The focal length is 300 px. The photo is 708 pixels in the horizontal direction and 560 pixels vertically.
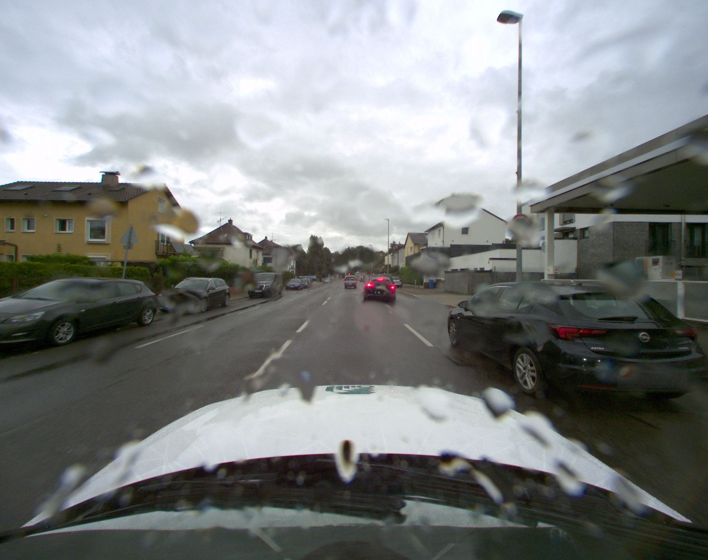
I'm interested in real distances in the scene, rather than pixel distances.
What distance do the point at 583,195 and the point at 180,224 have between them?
31443 mm

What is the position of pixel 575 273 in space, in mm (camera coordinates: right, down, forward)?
(16242, -517, 22347)

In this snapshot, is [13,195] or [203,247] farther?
[203,247]

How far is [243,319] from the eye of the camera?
431 inches

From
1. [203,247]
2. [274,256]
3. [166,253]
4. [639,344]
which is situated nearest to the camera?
[639,344]

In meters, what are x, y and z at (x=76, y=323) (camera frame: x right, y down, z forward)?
(-6.65, 1.03, 6.93)

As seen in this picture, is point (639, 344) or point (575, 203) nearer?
point (639, 344)

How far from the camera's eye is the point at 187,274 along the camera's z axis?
1787 cm

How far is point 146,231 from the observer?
939 inches

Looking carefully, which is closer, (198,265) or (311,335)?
(311,335)

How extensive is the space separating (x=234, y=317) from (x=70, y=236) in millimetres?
19963

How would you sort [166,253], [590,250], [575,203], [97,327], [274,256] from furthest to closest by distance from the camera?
[274,256] > [166,253] > [590,250] > [575,203] > [97,327]

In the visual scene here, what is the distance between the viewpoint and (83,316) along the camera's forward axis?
23.2ft

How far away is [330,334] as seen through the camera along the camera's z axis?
7.84 meters

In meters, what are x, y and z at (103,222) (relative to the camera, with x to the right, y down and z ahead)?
(-18.72, -4.25, 21.47)

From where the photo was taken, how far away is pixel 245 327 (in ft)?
29.9

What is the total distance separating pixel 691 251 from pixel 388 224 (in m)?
31.1

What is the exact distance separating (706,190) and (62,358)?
66.4 feet

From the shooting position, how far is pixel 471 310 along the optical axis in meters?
5.57

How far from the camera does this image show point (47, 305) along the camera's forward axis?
6443mm

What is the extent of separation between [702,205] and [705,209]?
4.03ft

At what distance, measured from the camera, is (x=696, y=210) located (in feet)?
47.0

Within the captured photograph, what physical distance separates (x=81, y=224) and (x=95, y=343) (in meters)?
21.3
